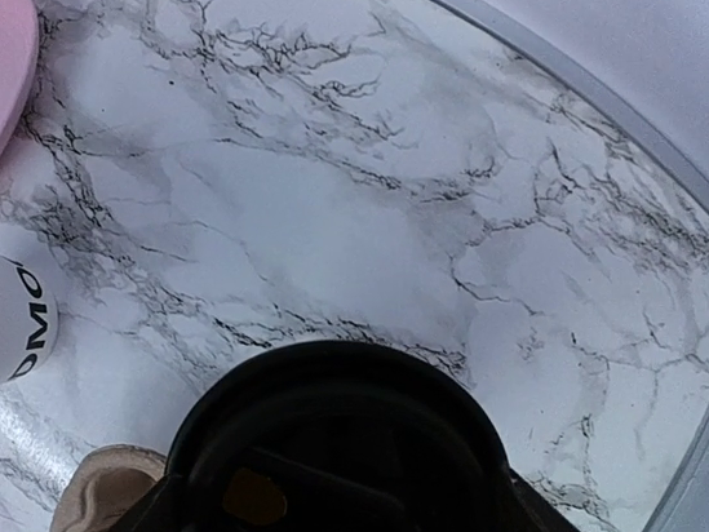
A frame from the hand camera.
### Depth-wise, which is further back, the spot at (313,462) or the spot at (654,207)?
spot at (654,207)

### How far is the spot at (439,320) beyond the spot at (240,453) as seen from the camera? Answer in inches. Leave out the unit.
5.1

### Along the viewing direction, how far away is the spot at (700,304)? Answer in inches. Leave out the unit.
9.0

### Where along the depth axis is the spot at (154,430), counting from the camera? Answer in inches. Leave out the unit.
7.9

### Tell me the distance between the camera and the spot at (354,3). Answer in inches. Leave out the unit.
9.3

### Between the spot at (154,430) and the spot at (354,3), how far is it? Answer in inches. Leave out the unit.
10.4

